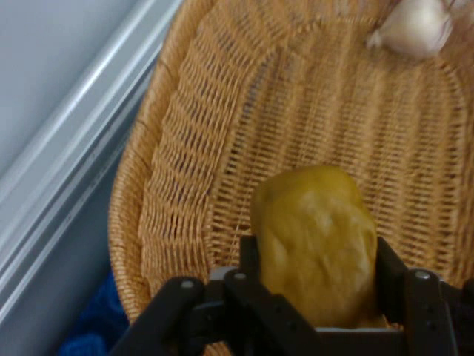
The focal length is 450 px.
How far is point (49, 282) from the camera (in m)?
0.487
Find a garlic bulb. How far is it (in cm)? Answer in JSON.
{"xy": [414, 29], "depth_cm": 32.9}
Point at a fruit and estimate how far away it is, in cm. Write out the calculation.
Location: (315, 237)
Edge pixels: (258, 254), (377, 243)
Size in pixels = √((377 - 258)² + (254 - 243)²) = 120 px
Real size ≈ 4.2 cm
Distance = focal length · real size / size in pixels = 450 · 4.2 / 120 = 15.8 cm
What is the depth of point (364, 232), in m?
0.156
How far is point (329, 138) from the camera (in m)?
0.338
